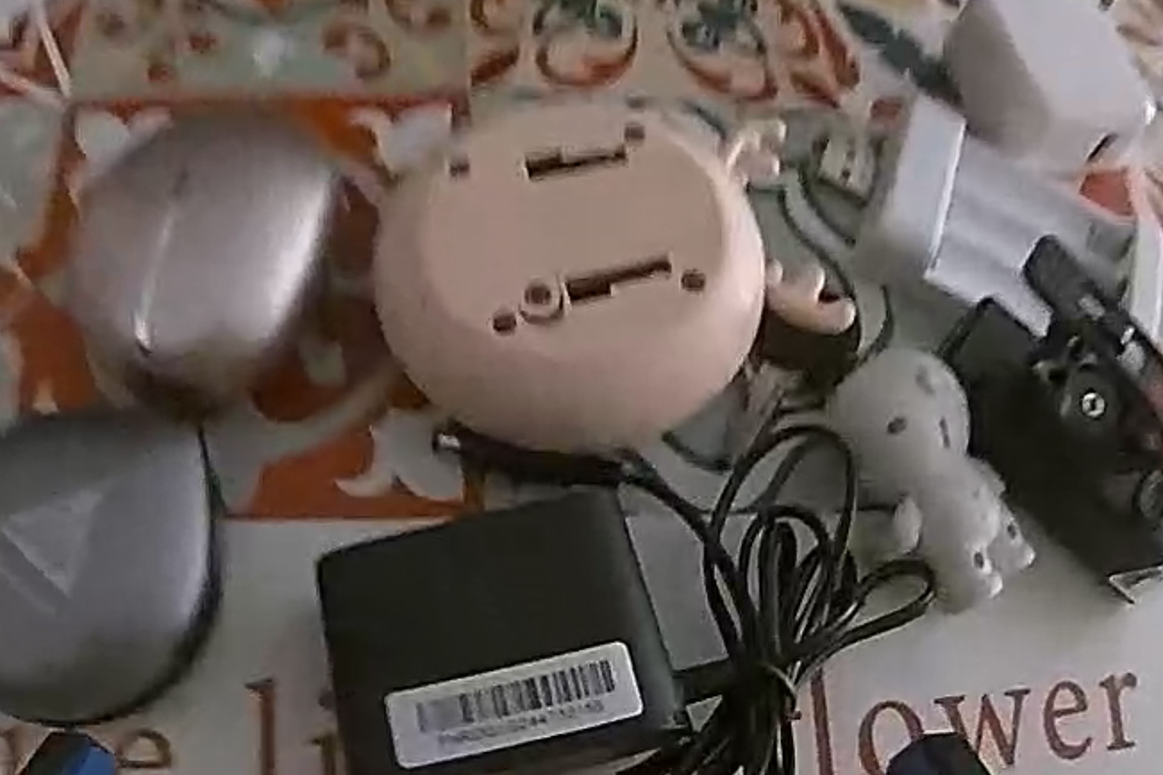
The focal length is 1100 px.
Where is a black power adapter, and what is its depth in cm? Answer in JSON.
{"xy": [499, 643], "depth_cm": 16.6}
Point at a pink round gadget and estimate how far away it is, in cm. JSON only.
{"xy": [570, 277], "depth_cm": 18.5}
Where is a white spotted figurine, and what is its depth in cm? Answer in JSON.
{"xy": [937, 474], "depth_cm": 19.3}
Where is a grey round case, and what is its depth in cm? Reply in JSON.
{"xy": [70, 572], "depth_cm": 16.4}
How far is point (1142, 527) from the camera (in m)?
0.196
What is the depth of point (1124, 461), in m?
0.195
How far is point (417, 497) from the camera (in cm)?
20.4
